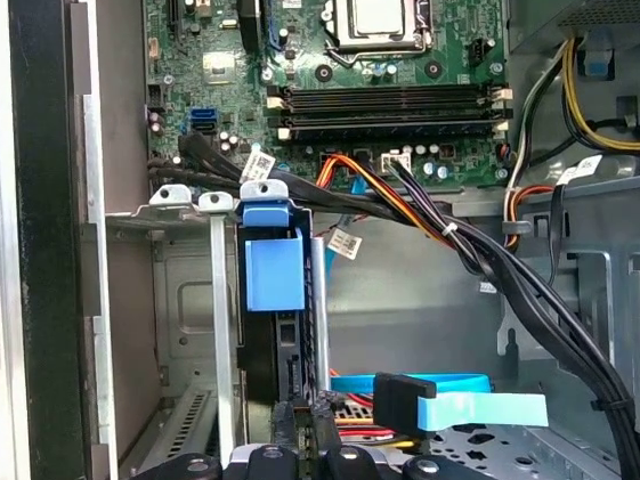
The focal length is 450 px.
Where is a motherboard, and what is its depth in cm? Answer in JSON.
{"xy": [301, 64], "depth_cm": 30.7}
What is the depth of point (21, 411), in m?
0.324
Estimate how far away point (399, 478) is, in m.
0.104
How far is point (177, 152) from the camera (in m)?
0.305
